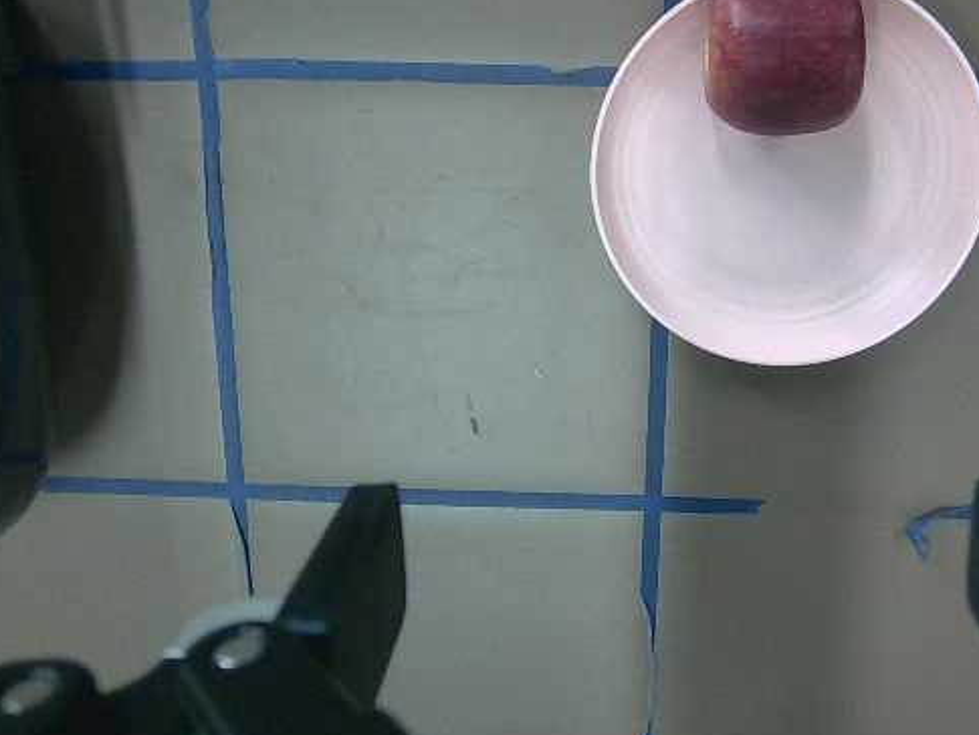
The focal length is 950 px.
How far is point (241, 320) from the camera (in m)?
0.517
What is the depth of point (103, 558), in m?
0.554
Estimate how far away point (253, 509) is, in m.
0.544
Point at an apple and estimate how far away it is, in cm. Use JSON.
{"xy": [786, 29], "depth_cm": 39.7}
